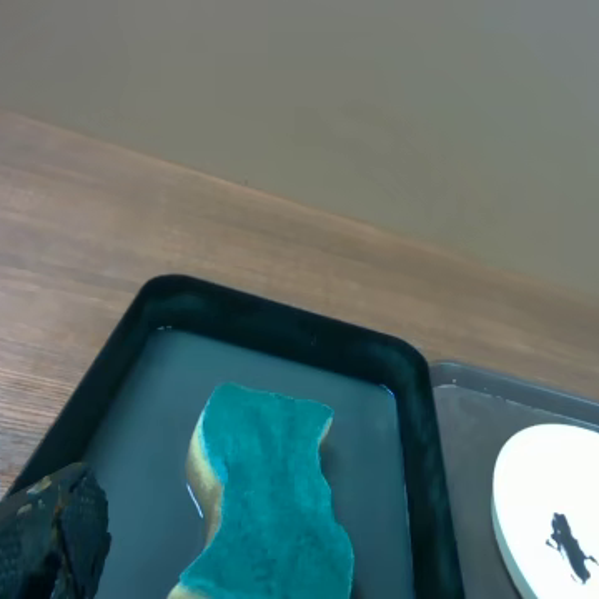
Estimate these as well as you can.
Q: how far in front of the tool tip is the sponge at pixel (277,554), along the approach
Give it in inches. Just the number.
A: 3
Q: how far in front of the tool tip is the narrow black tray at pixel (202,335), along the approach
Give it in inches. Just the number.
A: 9
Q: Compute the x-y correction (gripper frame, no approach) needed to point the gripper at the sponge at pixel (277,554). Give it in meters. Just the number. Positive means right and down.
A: [-0.04, 0.12]
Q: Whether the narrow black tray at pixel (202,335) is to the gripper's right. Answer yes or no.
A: no
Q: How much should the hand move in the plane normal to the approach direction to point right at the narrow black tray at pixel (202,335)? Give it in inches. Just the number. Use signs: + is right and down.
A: [-4, 4]
